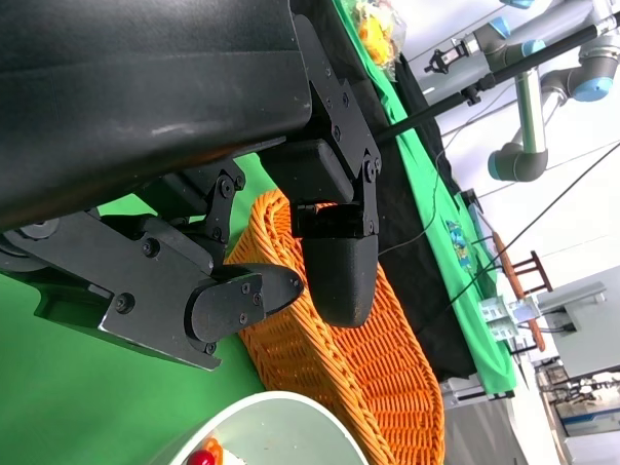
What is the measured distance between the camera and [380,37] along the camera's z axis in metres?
0.910

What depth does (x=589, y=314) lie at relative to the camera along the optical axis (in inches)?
52.26

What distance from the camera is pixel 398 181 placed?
2.932 feet

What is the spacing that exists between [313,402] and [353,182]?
6.00 inches

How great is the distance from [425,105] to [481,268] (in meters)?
0.595

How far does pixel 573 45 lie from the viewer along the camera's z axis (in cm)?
70.7

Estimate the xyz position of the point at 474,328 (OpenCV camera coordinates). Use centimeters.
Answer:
(40.6, 23.8, 97.5)

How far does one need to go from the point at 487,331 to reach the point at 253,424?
892 millimetres

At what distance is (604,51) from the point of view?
136.0cm

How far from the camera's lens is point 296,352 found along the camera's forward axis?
0.306 meters

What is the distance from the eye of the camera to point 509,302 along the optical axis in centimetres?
98.6

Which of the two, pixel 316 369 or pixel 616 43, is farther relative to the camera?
pixel 616 43

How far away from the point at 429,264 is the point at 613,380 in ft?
16.784

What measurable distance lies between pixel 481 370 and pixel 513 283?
0.247 metres

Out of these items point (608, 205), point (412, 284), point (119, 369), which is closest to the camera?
point (119, 369)

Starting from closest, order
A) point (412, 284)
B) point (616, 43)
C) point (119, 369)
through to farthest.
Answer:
point (119, 369) < point (412, 284) < point (616, 43)

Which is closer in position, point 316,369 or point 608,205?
point 316,369

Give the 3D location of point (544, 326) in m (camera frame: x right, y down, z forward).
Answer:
(0.852, 0.343, 1.423)

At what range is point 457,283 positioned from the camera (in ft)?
3.095

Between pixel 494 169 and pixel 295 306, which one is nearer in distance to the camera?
pixel 295 306

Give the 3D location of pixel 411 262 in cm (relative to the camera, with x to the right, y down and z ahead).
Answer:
(23.8, 7.0, 94.4)

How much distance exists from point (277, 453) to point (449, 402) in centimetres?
96.5

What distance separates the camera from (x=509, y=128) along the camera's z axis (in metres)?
1.758
